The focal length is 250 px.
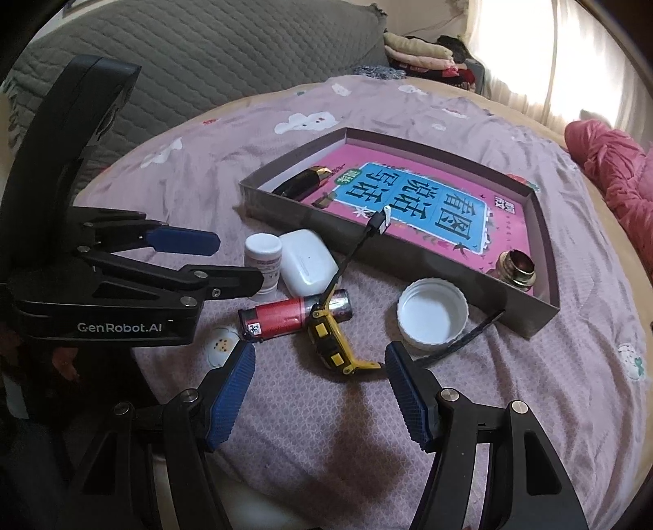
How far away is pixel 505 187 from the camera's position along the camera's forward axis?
0.263 meters

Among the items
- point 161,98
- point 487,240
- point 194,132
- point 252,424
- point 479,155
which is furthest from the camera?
point 161,98

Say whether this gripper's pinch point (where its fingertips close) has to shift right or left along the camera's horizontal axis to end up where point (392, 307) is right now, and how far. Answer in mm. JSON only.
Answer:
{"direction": "right", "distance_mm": 50}

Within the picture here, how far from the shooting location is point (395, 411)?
131mm

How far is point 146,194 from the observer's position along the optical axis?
0.288 m

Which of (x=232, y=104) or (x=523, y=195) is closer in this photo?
(x=523, y=195)

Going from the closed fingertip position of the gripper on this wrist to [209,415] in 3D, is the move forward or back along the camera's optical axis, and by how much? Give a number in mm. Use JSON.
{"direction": "back", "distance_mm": 63}

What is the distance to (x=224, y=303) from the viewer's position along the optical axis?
0.183 metres

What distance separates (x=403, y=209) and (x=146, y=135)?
69.7 cm

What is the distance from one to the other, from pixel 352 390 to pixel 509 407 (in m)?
0.094

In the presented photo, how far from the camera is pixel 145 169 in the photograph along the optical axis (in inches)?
12.88

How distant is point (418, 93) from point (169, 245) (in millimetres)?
937

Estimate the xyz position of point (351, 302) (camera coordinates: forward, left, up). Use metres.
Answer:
(0.186, -0.022, -0.017)

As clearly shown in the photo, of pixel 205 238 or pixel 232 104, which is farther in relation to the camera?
pixel 232 104

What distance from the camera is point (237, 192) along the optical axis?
0.888ft

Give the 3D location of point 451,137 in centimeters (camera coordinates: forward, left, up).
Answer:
(40.5, -26.4, 29.0)

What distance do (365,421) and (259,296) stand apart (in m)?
0.115

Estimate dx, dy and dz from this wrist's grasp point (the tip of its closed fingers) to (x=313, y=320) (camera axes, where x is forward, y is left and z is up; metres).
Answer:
(0.008, 0.006, 0.014)

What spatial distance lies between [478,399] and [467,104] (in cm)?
95.7

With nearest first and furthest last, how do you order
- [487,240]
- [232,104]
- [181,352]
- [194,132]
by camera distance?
[181,352]
[487,240]
[194,132]
[232,104]

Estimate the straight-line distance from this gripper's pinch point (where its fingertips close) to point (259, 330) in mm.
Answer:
51

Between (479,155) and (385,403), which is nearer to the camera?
(385,403)

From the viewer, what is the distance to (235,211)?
0.248 metres

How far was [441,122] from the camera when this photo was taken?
465mm

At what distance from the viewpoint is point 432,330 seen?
0.159 m

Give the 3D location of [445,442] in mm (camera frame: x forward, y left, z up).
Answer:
(53, -34, -45)

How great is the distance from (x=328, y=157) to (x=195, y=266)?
27.7 centimetres
